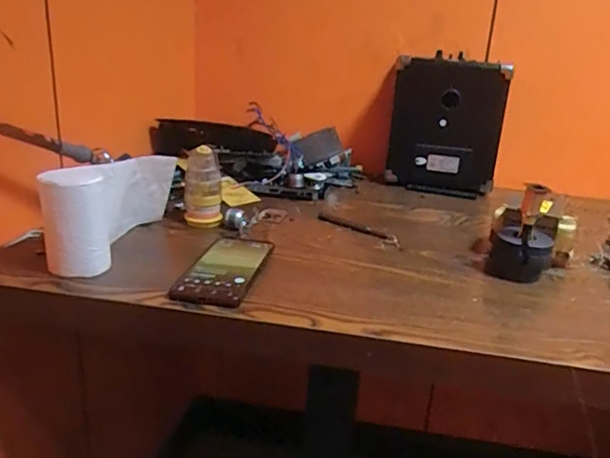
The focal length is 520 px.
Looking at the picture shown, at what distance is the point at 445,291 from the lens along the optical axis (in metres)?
0.579

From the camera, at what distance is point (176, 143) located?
102.0 cm

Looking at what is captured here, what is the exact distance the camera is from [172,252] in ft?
2.250

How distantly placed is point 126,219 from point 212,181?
4.83 inches

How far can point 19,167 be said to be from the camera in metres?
0.696

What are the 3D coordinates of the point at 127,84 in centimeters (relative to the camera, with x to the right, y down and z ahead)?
(-26.0, -21.2, 78.9)

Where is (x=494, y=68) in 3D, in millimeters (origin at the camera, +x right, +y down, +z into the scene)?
(314, -266, 855)

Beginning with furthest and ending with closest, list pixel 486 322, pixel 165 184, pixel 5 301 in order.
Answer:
pixel 165 184
pixel 5 301
pixel 486 322

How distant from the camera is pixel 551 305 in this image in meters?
0.564

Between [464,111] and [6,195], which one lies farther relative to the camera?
[464,111]

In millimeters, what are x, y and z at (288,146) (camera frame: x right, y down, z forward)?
(-30, -154, 983)

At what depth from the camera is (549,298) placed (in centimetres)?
58.3

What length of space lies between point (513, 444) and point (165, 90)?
107.7 centimetres

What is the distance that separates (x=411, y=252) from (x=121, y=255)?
0.369 meters

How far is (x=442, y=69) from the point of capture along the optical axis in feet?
2.821

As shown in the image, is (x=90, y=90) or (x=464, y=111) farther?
(x=464, y=111)

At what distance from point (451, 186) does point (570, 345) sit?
19.44 inches

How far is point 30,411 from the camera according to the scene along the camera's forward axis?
721 mm

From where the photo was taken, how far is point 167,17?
0.527 meters

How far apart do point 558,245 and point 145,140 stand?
75.0cm

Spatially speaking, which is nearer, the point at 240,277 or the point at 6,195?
the point at 240,277

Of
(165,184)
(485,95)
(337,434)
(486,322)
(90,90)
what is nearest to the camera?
(486,322)

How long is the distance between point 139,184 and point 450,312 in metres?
0.417
